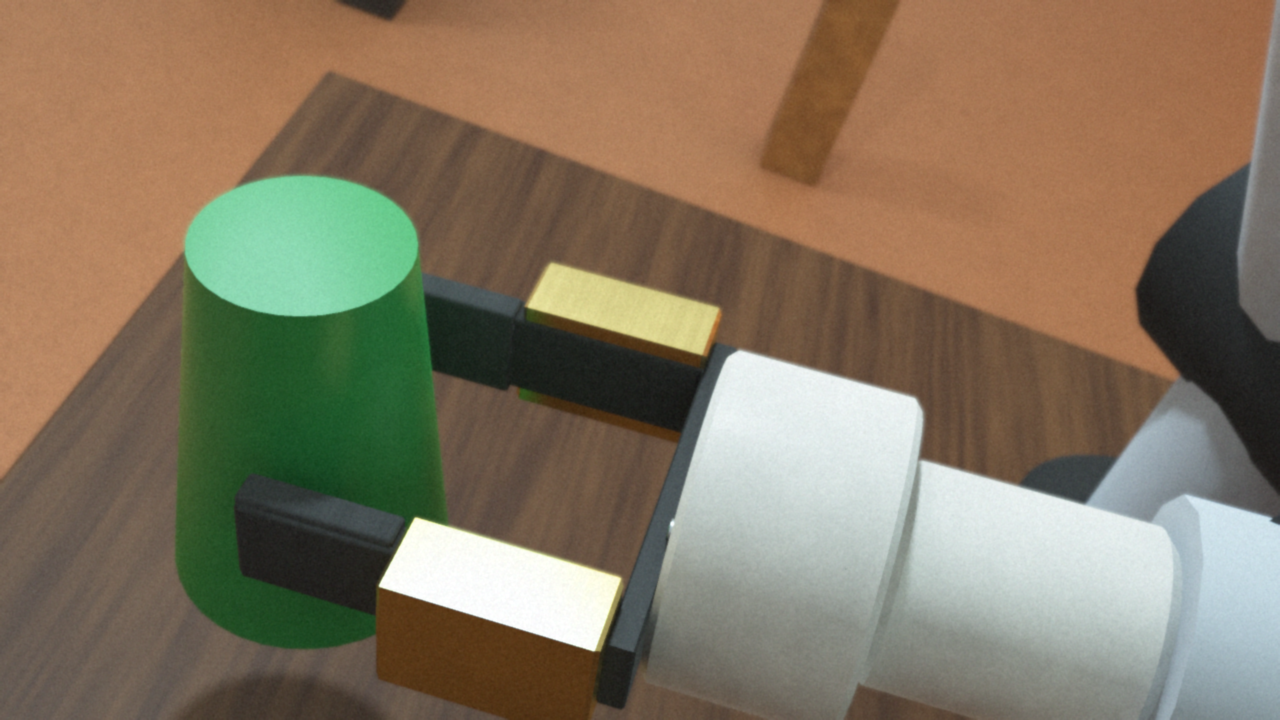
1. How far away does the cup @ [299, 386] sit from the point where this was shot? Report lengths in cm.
28.3
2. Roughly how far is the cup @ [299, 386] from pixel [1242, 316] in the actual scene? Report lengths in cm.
27.9
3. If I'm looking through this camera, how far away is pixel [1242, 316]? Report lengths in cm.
41.8
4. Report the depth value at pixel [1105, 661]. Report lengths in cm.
27.6
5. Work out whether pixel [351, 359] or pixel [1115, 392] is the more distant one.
pixel [1115, 392]
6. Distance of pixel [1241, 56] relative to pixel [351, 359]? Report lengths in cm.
297.1
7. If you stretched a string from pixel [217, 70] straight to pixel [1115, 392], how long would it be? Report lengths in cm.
135.8
